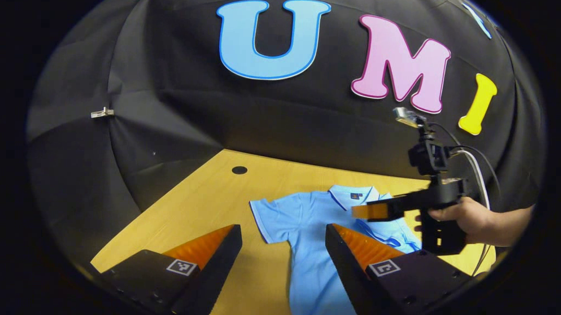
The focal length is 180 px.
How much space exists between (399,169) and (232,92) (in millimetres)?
663

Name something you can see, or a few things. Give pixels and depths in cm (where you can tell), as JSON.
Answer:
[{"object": "wooden table", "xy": [209, 194], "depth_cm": 43.7}, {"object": "light blue polo shirt", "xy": [307, 222], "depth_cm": 38.0}, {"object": "clip", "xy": [101, 113]}]

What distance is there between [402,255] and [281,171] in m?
0.518

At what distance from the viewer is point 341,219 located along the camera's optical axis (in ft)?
1.268

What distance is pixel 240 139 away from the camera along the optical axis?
24.66 inches

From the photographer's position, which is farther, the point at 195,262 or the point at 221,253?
the point at 221,253

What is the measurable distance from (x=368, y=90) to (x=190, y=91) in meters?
0.552

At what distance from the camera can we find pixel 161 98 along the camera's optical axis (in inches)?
20.28

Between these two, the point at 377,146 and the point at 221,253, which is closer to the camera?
the point at 221,253

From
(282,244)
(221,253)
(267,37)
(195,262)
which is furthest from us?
(267,37)

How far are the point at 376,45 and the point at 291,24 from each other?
9.57 inches

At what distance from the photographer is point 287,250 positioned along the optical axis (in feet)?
0.994

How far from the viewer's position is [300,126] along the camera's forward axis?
53.3cm

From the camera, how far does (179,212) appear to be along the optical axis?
1.161 feet

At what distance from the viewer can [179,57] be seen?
1.403ft

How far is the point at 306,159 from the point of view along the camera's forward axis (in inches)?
24.91

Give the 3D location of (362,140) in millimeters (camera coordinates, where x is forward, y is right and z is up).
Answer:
(522, 260, 58)

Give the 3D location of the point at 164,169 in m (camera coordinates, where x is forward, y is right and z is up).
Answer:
(0.568, -0.442, -0.056)
